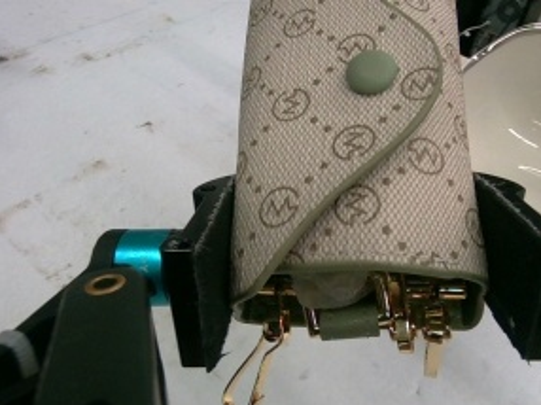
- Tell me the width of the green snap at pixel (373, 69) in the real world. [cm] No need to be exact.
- Around 1 centimetre
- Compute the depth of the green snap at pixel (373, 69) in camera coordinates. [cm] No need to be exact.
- Around 9 centimetres
